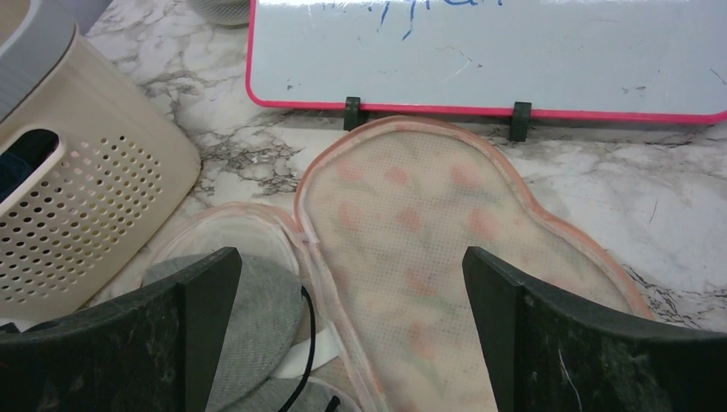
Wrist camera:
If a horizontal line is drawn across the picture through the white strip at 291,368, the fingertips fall above it.
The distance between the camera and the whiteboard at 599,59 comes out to 28.1 cm.
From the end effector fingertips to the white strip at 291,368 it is 16.7 cm.
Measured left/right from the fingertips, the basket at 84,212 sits 23.3 cm to the left.
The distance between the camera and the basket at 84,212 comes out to 31.5 cm.
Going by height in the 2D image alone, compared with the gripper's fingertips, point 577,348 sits lower.
